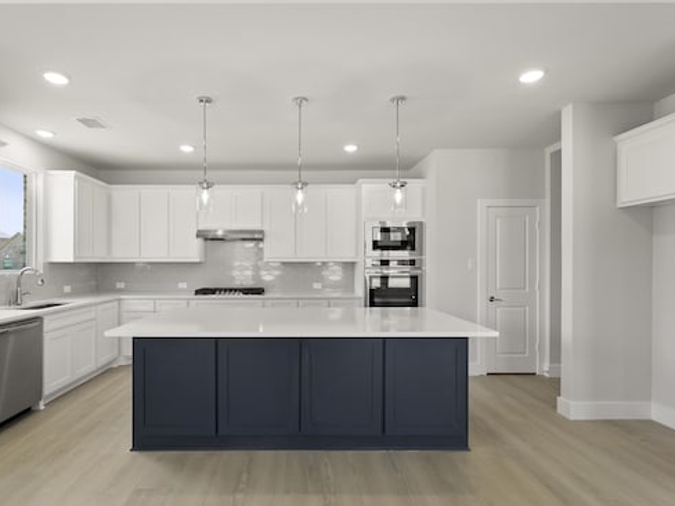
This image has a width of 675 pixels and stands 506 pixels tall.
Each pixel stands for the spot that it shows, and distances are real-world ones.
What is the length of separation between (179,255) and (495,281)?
13.2ft

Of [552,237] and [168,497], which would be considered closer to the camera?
[168,497]

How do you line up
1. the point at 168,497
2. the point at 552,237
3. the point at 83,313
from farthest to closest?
the point at 552,237 > the point at 83,313 > the point at 168,497

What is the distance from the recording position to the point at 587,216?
155 inches

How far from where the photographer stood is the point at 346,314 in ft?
12.3

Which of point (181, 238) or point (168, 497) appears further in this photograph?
point (181, 238)

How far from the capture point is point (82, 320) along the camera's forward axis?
4.52 metres

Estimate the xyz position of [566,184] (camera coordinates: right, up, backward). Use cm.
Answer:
(194, 58, -403)

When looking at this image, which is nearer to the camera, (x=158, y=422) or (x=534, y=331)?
(x=158, y=422)

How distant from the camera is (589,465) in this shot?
10.0ft

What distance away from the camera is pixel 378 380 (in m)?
3.15

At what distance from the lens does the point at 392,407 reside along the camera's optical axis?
10.3 feet

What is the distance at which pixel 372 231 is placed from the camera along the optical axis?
5.54m

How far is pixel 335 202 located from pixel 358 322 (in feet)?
9.83

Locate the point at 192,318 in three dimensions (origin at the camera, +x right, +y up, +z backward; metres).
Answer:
(-1.13, -0.51, -3.36)

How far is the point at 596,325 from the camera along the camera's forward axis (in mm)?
3953

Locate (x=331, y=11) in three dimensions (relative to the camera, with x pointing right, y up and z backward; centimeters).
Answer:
(-4, 127, -239)

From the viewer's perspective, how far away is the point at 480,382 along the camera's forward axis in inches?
199

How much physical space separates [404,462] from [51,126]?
14.2 ft

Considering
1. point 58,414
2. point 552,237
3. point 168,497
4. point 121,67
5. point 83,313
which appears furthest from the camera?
point 552,237

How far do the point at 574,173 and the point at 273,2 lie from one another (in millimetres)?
2895

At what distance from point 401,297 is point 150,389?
3268 mm

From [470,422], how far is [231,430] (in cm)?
199
